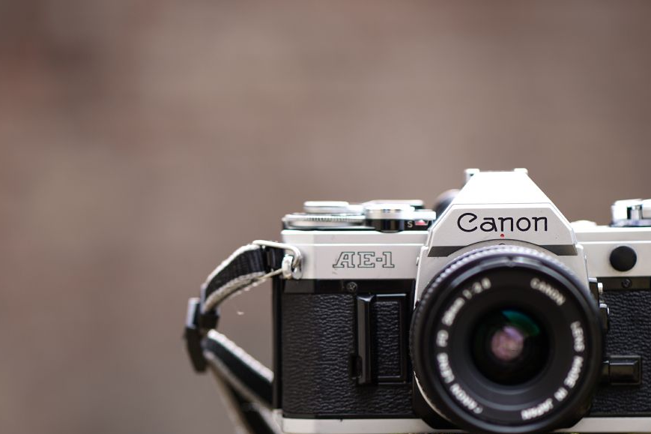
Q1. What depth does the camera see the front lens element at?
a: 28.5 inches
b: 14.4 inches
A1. b

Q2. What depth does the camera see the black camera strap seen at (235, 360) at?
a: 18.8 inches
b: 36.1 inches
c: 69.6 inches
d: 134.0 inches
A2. a

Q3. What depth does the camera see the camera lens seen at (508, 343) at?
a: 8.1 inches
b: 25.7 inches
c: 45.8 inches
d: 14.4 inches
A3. d

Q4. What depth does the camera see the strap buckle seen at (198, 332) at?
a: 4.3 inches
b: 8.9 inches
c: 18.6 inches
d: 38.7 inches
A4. c

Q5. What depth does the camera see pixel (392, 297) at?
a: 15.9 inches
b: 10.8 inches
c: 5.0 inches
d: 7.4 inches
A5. a

